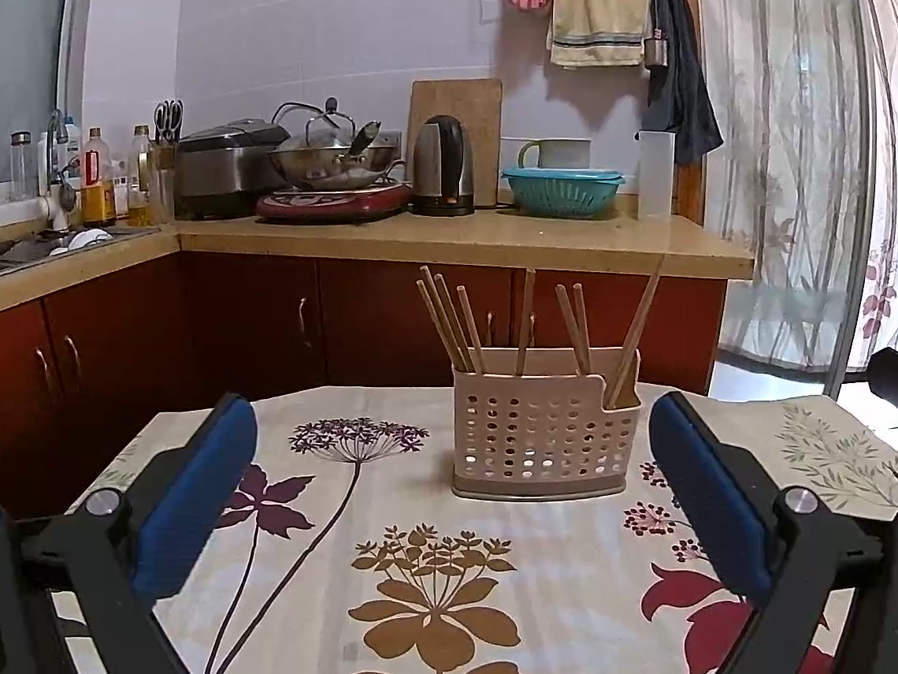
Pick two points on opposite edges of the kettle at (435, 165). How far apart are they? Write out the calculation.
True size ≈ 14.3 cm
Edges: (411, 165), (472, 165)
Size in the image = 472 − 411 = 61 px
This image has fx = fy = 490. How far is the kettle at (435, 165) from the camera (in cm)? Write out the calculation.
Depth = focal length × true size ÷ size in the image = 490 × 14.3 ÷ 61 = 114.9 cm
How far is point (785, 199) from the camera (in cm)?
130.8
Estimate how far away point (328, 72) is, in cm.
136.2
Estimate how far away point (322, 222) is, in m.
0.98
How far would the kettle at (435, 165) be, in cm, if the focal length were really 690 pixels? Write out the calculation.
Depth = focal length × true size ÷ size in the image = 690 × 14.3 ÷ 61 = 161.8 cm
